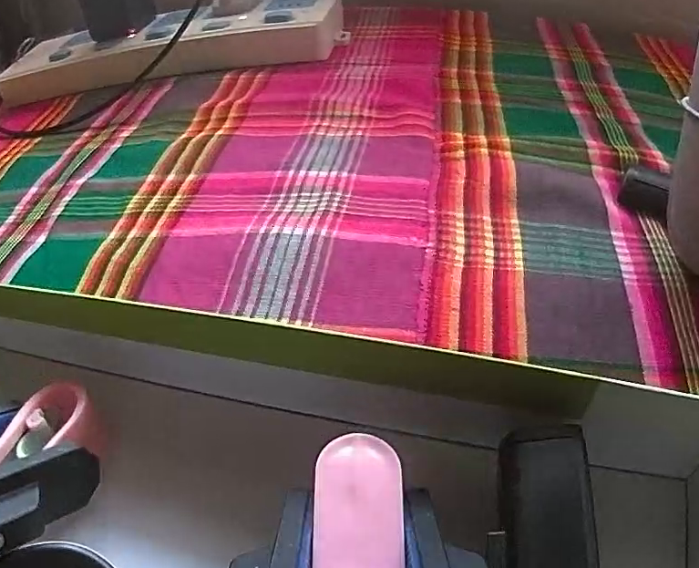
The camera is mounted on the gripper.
> depth of point [159, 513]
Measure in inches. Tell me briefly.
Approximately 5.0 in.
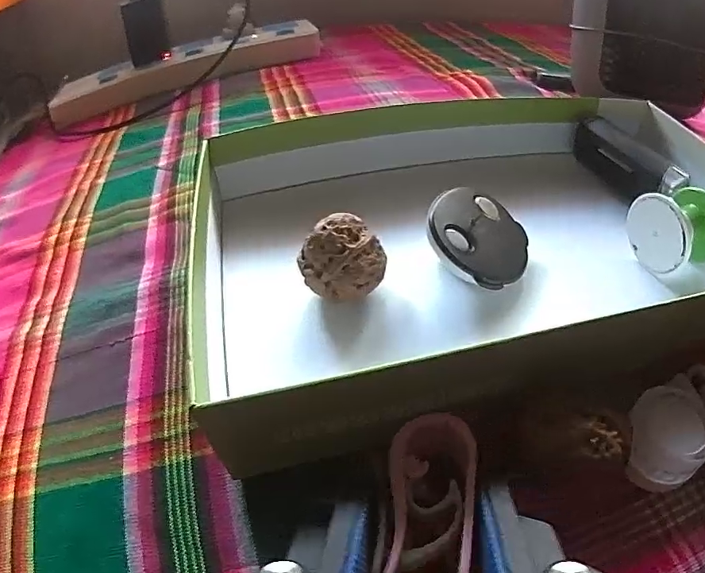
> depth of point [347, 52]
Measure in inches. Tell me briefly.
Approximately 16.7 in.
